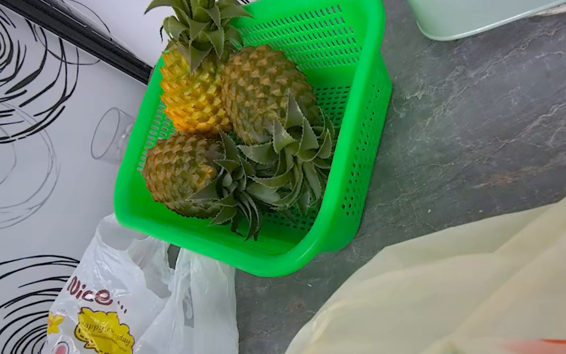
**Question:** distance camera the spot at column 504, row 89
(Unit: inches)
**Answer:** 11.5

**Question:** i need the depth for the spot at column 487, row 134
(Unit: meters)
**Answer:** 0.291

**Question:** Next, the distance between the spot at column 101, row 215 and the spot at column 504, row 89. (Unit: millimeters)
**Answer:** 768

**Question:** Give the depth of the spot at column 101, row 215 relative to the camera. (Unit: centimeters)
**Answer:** 80.7

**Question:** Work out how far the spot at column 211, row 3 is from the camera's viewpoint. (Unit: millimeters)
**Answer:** 423

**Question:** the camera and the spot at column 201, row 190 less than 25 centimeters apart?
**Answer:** no

